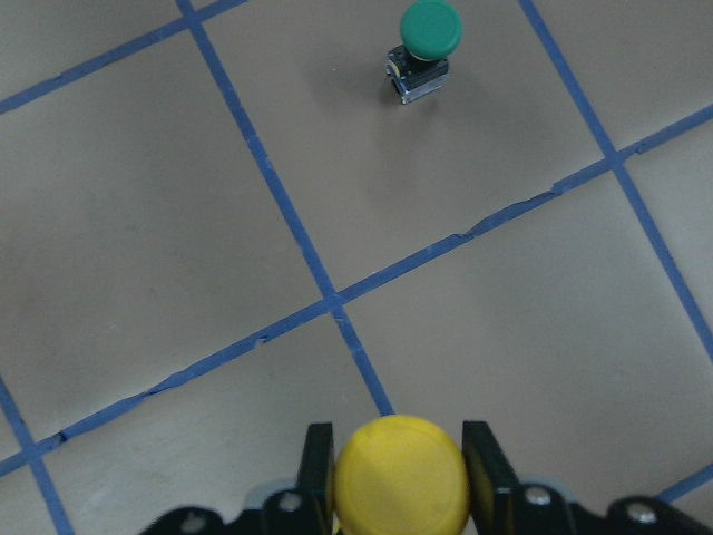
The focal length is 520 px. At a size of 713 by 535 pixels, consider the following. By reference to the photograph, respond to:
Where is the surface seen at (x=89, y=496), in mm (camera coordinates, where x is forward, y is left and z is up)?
(365, 191, -162)

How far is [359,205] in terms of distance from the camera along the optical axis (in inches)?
15.18

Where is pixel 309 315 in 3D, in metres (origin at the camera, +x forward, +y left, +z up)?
(0.379, 0.036, -0.035)

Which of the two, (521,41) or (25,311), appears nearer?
(25,311)

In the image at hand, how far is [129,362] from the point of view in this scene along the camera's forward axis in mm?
372

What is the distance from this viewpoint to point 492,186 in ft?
1.280

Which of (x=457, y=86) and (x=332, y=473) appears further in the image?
(x=457, y=86)

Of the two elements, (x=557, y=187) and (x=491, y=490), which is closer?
(x=491, y=490)

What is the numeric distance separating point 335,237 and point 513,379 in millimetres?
167

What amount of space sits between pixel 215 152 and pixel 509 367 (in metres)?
0.270

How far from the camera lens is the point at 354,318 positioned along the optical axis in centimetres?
38.0

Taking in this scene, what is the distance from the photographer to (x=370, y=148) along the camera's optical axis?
0.389 metres

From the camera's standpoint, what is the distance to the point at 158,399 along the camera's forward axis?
0.371m

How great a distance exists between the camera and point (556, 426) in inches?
15.00

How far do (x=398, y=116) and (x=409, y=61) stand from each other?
0.053 m

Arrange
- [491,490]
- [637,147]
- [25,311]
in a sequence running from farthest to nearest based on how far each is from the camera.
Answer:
[637,147]
[25,311]
[491,490]

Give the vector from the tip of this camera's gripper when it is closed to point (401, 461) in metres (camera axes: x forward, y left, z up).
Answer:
(-0.017, 0.000, 0.004)

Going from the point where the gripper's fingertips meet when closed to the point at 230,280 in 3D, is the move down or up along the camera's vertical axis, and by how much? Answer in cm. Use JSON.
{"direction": "up", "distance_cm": 4.8}

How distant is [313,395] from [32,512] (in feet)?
0.701

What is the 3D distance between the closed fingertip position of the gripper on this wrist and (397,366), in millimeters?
220

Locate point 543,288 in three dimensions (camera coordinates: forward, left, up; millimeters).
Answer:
(387, -138, -15)

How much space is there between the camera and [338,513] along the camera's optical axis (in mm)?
138

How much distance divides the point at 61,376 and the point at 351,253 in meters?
0.225

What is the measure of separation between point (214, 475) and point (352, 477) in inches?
10.49

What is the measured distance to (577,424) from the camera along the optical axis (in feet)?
1.252

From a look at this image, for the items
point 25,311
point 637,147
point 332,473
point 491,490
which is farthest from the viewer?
point 637,147

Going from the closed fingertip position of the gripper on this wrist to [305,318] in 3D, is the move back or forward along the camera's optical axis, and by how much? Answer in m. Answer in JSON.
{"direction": "forward", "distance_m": 0.219}
